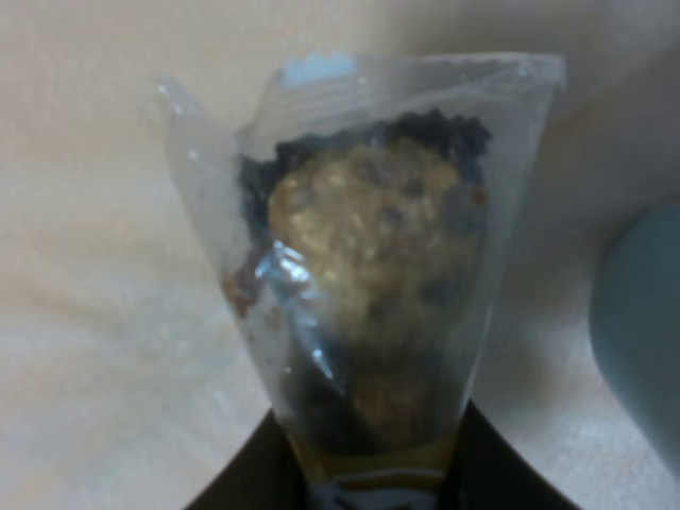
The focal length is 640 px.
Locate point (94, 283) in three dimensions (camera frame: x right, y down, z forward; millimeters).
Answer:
(-64, 8, 171)

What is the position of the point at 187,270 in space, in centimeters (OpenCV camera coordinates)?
(-4.0, 0.5, 17.1)

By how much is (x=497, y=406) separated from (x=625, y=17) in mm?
109

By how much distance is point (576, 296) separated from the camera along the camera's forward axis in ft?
0.590

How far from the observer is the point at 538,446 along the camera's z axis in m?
0.195

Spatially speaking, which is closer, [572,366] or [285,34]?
[285,34]

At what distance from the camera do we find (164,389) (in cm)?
18.2

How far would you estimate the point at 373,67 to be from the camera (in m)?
0.157

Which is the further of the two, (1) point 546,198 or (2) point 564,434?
(2) point 564,434

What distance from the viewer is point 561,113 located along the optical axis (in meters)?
0.163

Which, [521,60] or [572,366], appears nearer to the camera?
[521,60]

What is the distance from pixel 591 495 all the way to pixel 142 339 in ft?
0.470

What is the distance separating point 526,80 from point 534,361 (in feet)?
0.258

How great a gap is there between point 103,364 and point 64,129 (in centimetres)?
6.4

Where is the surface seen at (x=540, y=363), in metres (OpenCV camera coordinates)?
(0.058, 0.032, 0.186)

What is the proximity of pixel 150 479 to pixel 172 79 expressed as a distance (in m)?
0.115

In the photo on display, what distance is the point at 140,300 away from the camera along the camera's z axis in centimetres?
17.4

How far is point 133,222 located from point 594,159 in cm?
11.9

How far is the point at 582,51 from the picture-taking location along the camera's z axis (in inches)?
6.25

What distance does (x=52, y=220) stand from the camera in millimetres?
166

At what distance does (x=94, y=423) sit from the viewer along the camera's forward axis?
18.5 centimetres
